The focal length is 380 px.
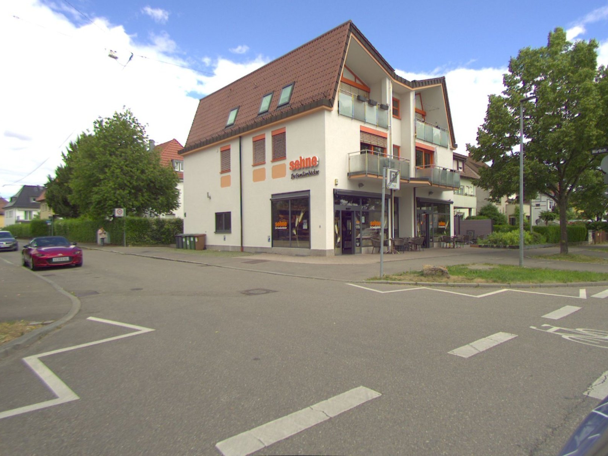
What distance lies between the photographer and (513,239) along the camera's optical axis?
24399 millimetres

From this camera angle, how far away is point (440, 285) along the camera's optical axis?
979cm

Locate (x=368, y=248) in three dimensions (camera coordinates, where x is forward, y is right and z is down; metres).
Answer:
(19.51, 3.31, 1.01)

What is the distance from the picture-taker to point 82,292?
30.1ft

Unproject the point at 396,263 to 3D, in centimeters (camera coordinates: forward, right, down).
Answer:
(1417, 347, 126)

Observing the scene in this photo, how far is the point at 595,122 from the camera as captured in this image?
15.4 m

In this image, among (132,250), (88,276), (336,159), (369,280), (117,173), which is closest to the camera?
(369,280)

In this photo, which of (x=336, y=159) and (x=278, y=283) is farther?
(x=336, y=159)

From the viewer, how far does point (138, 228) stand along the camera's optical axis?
29426 millimetres

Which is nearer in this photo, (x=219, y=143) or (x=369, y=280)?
(x=369, y=280)

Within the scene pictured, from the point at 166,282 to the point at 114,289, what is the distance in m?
1.34

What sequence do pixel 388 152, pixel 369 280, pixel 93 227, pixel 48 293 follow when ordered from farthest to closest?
pixel 93 227, pixel 388 152, pixel 369 280, pixel 48 293

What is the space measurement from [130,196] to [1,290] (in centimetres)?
2324

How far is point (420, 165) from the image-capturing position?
931 inches

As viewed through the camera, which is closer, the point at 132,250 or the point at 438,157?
the point at 438,157

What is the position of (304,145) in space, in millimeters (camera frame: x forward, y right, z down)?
(18444, 42, -3879)

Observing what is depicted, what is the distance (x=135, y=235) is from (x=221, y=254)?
12.5m

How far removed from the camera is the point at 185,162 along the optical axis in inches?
1091

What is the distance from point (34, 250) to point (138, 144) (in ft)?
62.6

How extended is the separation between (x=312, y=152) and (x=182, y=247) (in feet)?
43.1

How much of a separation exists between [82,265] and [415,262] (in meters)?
13.5

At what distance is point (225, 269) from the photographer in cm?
1399

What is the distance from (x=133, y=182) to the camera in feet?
97.9
